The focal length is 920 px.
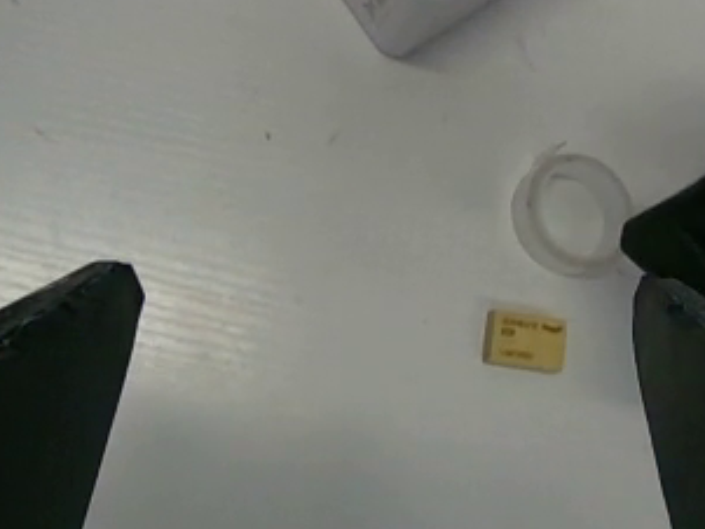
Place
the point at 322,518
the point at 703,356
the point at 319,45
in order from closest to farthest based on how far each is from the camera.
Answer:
the point at 703,356
the point at 322,518
the point at 319,45

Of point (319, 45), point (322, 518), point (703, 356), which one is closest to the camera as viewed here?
point (703, 356)

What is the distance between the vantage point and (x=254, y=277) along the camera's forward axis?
0.378 meters

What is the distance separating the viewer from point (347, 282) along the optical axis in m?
0.385

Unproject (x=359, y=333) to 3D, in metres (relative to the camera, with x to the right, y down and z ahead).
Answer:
(0.003, 0.028, 0.383)

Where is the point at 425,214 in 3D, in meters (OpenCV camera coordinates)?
(0.032, -0.022, 0.395)

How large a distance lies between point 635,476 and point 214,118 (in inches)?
9.28

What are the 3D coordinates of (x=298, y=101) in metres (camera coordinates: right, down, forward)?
(-0.023, -0.070, 0.391)

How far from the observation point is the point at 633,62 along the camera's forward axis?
16.67 inches

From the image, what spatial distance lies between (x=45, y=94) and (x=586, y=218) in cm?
23.6

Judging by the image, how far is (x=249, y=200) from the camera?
1.253 ft

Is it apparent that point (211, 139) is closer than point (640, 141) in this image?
Yes

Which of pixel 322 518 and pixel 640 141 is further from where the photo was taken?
pixel 640 141

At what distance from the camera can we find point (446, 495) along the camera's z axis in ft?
1.251

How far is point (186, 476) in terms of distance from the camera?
1.197 feet

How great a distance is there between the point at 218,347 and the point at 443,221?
0.354 ft

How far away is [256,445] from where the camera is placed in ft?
1.216

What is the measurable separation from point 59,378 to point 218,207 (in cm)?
25.7

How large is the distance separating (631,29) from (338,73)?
146 millimetres

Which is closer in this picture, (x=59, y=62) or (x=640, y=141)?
(x=59, y=62)

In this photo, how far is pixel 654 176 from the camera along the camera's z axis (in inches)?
16.42

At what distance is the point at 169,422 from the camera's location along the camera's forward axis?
0.366 metres

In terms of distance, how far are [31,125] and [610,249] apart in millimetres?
250
